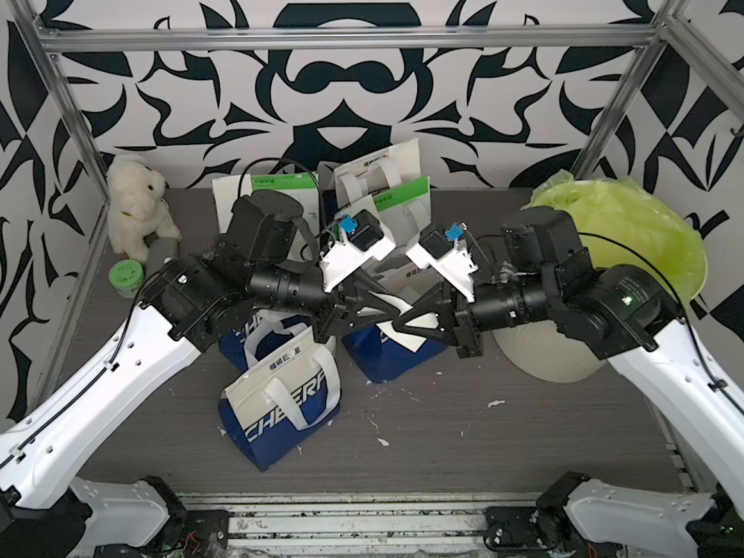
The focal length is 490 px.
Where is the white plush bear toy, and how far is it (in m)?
(138, 207), 0.979 m
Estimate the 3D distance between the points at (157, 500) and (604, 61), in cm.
115.6
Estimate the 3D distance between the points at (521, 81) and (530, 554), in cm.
89.6
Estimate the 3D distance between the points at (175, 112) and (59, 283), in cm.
45.4
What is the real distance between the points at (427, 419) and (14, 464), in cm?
67.3
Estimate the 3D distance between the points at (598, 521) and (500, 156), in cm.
83.1
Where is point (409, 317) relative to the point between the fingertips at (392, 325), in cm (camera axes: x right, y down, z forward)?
1.7, -1.4, -2.0
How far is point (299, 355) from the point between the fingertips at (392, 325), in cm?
16.5
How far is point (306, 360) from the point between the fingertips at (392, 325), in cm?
17.2
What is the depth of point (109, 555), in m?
0.734
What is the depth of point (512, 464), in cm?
82.2
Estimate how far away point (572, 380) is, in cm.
92.1
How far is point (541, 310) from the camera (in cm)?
51.6
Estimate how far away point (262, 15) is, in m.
0.949
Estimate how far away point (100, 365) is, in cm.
42.4
